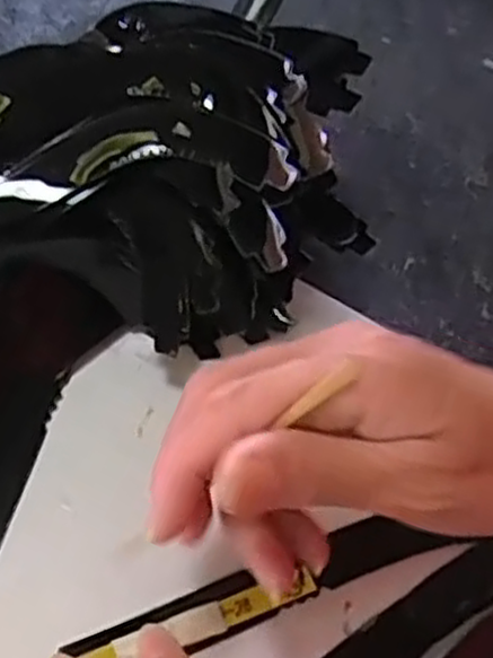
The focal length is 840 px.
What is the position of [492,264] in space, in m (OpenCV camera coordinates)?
(0.117, -0.031, 0.416)

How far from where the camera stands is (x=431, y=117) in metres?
0.47

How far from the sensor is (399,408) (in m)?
0.23

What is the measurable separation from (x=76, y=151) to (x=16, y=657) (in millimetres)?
181

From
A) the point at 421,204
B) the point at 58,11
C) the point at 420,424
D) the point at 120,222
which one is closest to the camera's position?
the point at 420,424

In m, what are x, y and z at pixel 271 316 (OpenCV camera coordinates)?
(0.010, -0.006, 0.365)

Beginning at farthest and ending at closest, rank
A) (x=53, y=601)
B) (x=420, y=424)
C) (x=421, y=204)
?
(x=421, y=204) → (x=53, y=601) → (x=420, y=424)

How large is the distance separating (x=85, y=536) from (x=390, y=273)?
0.614 ft

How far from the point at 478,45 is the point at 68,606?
1.315 feet

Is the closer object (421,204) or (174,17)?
(174,17)

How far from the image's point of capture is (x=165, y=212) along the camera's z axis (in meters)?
0.33

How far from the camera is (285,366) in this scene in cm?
23.7

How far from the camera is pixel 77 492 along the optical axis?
320 mm

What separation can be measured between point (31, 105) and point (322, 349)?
16.0 cm

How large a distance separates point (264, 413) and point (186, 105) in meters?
0.14

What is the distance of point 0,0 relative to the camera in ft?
1.63

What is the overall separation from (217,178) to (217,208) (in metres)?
0.01

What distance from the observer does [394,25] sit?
0.52m

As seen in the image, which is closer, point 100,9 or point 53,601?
point 53,601

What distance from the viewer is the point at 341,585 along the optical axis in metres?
0.31

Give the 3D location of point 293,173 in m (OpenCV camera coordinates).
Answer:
(0.017, -0.056, 0.305)

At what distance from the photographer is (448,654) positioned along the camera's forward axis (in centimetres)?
30.1

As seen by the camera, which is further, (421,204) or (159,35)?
(421,204)
